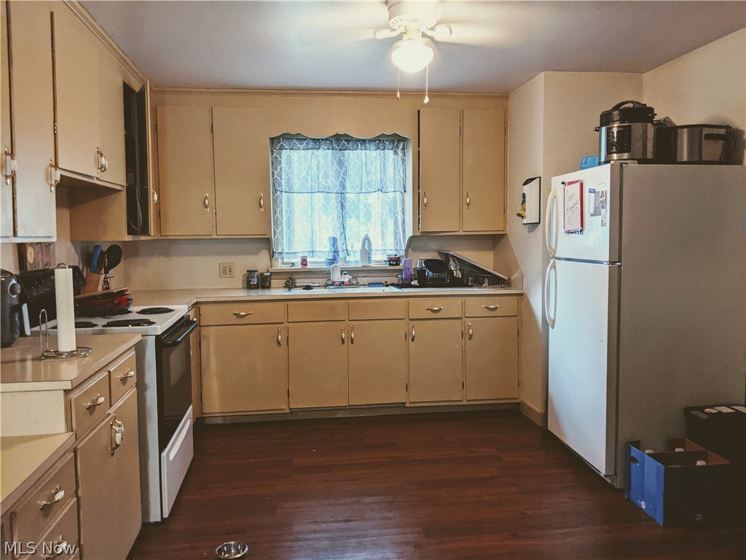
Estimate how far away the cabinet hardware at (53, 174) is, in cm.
235.5
